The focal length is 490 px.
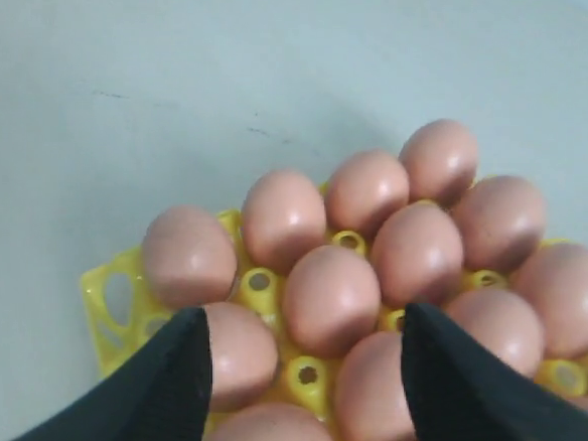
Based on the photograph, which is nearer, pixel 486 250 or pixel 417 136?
pixel 486 250

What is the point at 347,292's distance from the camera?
204 mm

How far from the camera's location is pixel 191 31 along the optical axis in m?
0.44

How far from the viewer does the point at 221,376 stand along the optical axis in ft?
0.62

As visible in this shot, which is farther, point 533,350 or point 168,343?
point 533,350

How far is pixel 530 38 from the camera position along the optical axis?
1.466 ft

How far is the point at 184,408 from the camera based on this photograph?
0.10m

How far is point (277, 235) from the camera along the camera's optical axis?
233 millimetres

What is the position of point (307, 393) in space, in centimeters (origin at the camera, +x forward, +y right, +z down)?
(20.0, 0.5, 6.8)

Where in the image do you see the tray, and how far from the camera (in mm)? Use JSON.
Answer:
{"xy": [110, 298], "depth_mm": 262}

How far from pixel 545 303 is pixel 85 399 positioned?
0.626ft

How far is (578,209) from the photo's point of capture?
32.6 centimetres

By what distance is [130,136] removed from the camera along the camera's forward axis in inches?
14.06

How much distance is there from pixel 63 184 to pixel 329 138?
184 mm

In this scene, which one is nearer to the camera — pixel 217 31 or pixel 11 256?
pixel 11 256

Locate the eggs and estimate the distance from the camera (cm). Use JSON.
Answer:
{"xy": [330, 298], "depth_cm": 20.3}

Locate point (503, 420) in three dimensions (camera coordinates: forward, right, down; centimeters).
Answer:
(7.1, 2.9, 2.8)

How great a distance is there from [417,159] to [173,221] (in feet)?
0.42

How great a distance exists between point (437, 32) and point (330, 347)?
1.151ft
